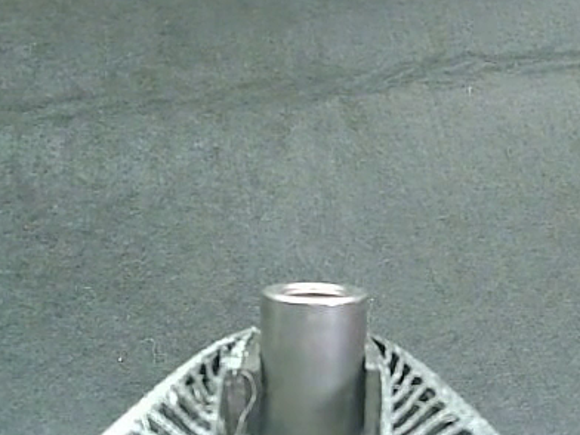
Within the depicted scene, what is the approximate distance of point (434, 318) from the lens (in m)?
0.295

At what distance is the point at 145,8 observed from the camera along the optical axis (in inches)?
13.73

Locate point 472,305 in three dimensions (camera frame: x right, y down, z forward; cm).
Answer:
(8.3, 4.0, 29.9)

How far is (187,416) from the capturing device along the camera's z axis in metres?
0.106

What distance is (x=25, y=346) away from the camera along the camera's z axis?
0.908 ft

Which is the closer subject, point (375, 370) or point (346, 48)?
point (375, 370)

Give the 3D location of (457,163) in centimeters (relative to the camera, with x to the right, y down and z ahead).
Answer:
(8.3, -2.7, 32.7)

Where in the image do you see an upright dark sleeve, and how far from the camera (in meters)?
(314, 406), 0.119 meters

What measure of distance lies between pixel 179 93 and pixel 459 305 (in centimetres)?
16.6

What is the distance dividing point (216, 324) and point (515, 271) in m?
0.139

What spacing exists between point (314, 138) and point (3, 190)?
0.141 m

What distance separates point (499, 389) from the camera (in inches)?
11.21

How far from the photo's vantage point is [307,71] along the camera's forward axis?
34.1cm

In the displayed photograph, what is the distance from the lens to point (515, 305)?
0.300 meters

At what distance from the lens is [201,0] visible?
0.353 m

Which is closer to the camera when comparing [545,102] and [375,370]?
[375,370]

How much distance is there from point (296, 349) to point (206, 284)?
17.8cm
